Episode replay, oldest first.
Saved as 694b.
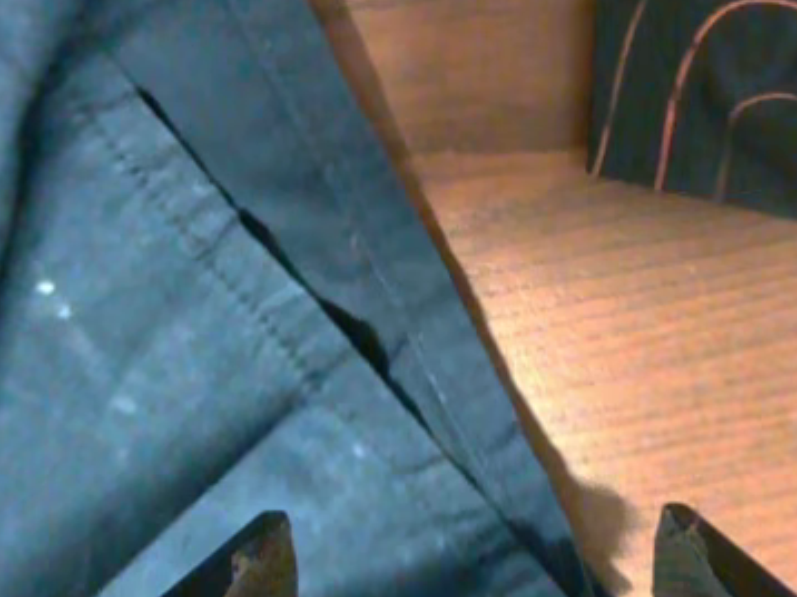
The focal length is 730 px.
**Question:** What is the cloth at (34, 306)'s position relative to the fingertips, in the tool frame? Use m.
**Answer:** 0.096 metres to the left, 0.005 metres up, 0.071 metres forward.

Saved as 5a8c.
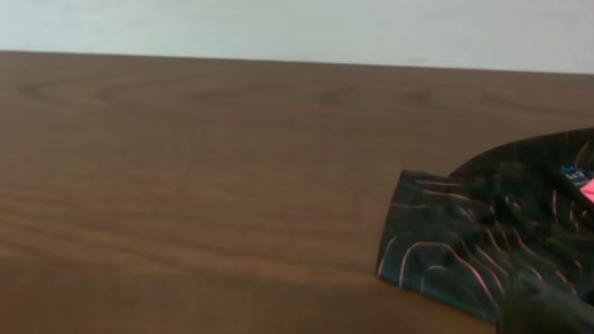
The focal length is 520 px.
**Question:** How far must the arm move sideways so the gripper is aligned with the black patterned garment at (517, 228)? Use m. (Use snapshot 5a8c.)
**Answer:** 0.183 metres to the right.

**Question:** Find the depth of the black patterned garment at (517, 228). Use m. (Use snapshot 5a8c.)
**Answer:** 0.343 metres.

